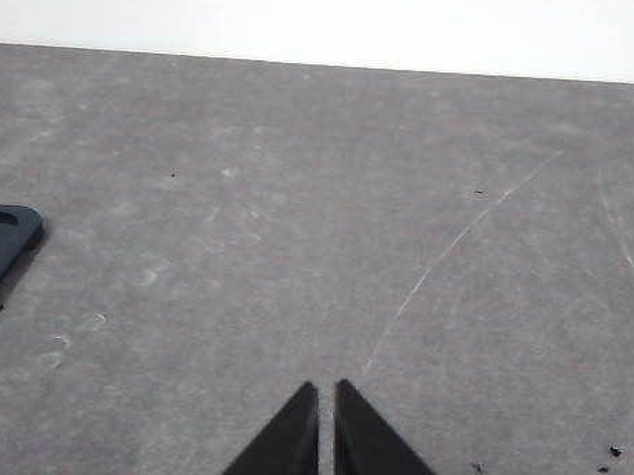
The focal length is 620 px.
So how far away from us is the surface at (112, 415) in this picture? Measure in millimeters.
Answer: 260mm
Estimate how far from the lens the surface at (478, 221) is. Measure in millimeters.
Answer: 423mm
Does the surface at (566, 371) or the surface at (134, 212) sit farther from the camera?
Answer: The surface at (134, 212)
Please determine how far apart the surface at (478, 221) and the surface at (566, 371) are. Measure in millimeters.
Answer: 144mm
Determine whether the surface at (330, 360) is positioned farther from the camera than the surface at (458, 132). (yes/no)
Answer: No
